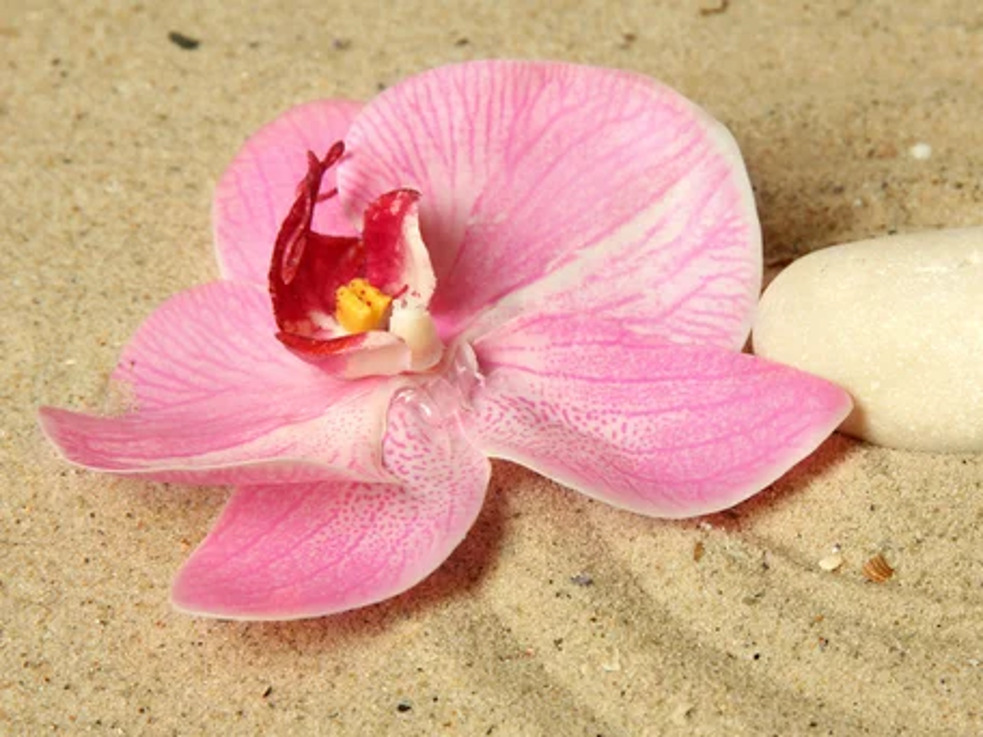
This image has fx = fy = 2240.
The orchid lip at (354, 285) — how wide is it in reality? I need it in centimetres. 1.9
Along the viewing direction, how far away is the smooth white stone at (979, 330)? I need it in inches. 10.2
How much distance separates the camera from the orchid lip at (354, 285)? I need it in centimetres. 26.4
